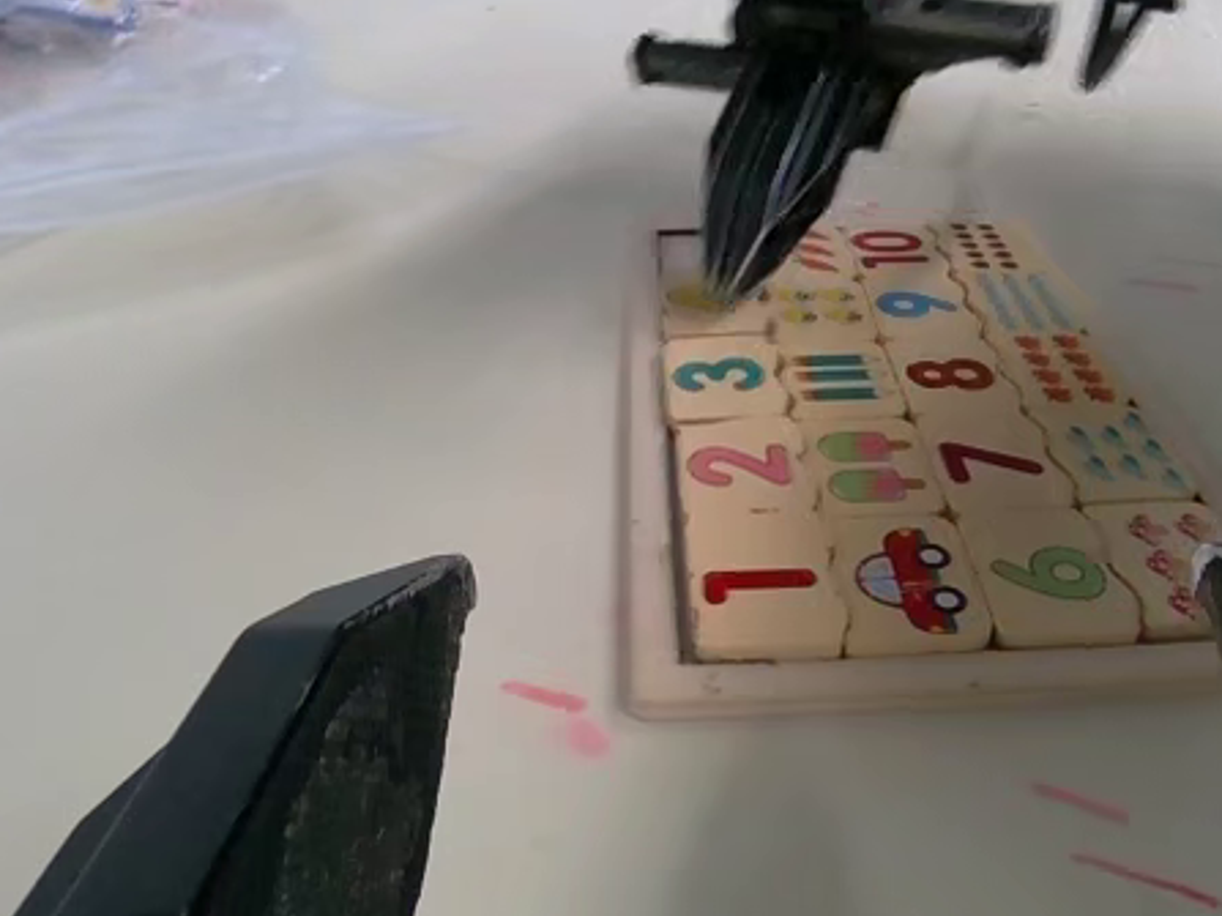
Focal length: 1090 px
Question: Could you tell me whether the tile seen at [903, 570] would fit into a gap 1 centimetre wide?
Answer: no

Question: How much distance separates the camera from the tile seen at [903, 570]? Report lengths in centimeters. Leave out the unit.
Answer: 21

